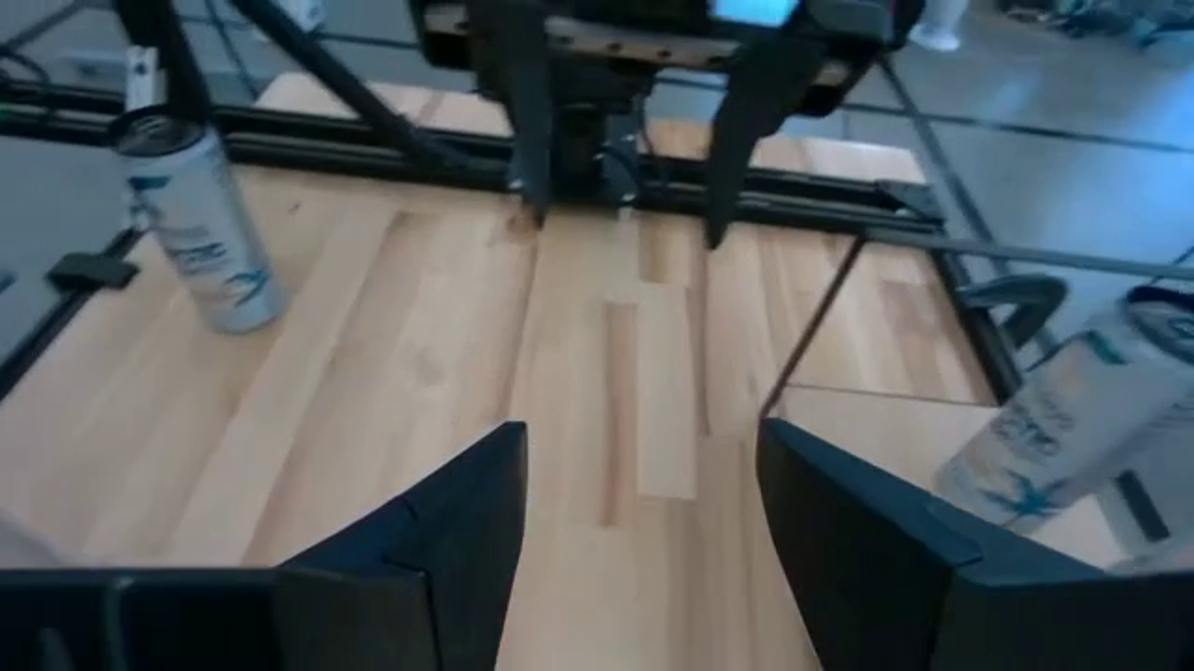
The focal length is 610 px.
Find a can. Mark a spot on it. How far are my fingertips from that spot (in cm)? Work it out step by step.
Where the fingertips would meet: at (650, 443), depth: about 10.9 cm
Can: at (189, 205), depth: about 36.8 cm
Ahead = object depth - fingertip depth = 36.8 - 10.9 = 25.9 cm
Right of the fingertips: about -25.6 cm
Down from the fingertips: about -10.0 cm
Total distance = sqrt(ahead^2 + right^2 + down^2) = sqrt(25.9^2 + (-25.6)^2 + (-10.0)^2) = 37.8 cm
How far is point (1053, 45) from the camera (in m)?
3.358
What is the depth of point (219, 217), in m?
0.384
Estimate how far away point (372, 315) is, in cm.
48.1
